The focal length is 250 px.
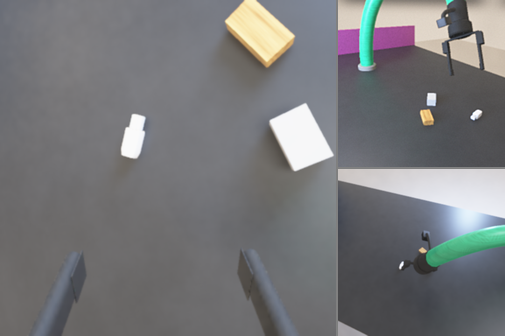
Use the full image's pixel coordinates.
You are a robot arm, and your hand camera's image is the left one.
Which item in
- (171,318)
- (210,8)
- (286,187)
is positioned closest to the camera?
(286,187)

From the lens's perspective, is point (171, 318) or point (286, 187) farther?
point (171, 318)

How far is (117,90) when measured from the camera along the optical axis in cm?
28.8

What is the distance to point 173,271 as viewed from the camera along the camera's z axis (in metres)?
0.268

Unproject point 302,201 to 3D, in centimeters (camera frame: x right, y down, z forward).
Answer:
(11.7, 2.9, 22.4)

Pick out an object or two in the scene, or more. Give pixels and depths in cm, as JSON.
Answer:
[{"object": "block", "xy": [300, 137], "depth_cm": 20.3}, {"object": "plug", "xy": [133, 137], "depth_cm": 26.5}]

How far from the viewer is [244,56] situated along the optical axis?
0.238 m

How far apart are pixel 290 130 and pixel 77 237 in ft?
0.862

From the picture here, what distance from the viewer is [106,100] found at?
293mm

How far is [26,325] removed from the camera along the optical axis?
34.8cm

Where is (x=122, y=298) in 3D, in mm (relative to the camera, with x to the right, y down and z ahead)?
(-53, 149, 292)

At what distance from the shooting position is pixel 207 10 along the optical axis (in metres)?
0.249

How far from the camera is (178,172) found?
264mm

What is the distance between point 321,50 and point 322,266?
18.2 cm

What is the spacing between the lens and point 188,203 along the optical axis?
0.856ft

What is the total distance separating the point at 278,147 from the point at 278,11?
0.395 feet

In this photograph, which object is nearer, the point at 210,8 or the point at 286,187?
the point at 286,187

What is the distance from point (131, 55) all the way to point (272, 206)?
0.213 meters
